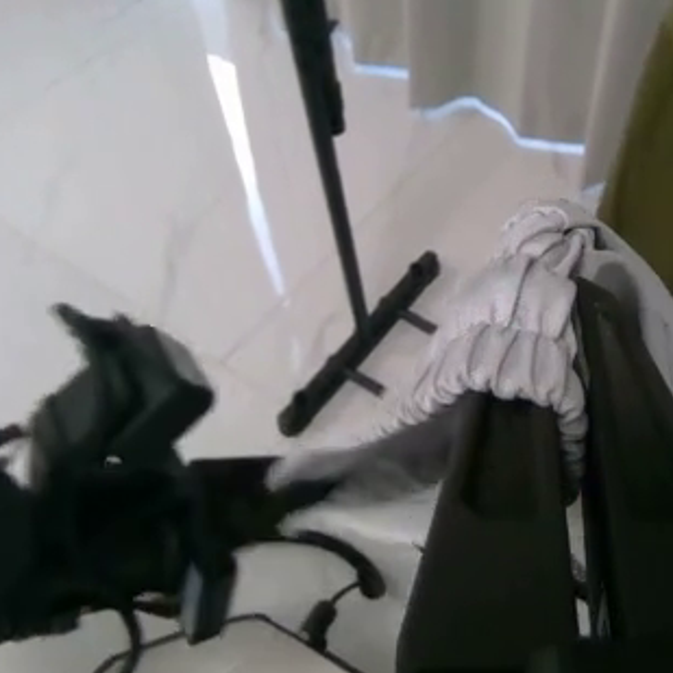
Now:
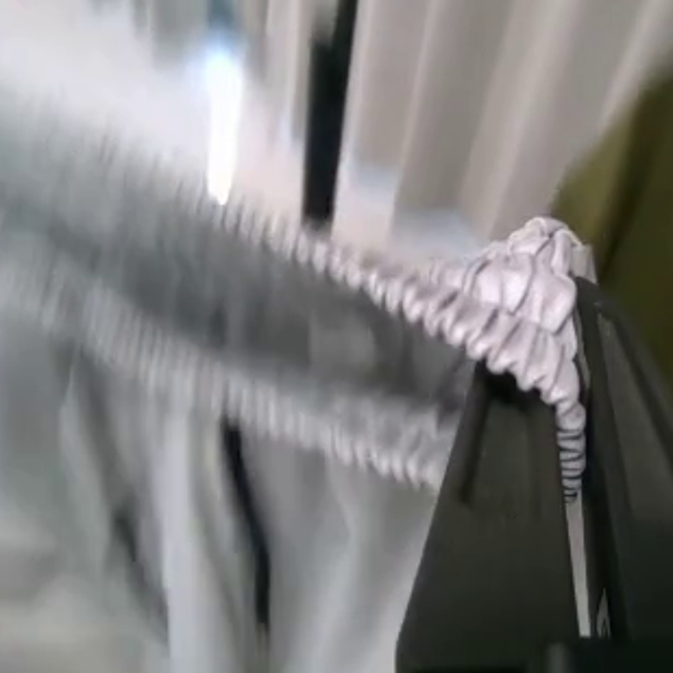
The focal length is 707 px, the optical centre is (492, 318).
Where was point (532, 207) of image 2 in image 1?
[569, 54]
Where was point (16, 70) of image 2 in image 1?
out of view
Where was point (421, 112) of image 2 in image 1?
out of view
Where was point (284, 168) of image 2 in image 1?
[286, 67]
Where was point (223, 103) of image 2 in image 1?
[206, 10]
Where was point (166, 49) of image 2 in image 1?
out of view
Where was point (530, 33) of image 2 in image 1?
out of view
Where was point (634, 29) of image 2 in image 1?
out of view
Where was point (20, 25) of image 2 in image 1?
out of view
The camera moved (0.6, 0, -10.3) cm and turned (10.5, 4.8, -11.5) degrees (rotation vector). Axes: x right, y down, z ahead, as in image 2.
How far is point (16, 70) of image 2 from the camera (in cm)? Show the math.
In image 1: out of view, so can't triangulate
Estimated depth ≈ 171.5 cm
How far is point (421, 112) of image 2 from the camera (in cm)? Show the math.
In image 1: out of view, so can't triangulate
Estimated depth ≈ 147.6 cm
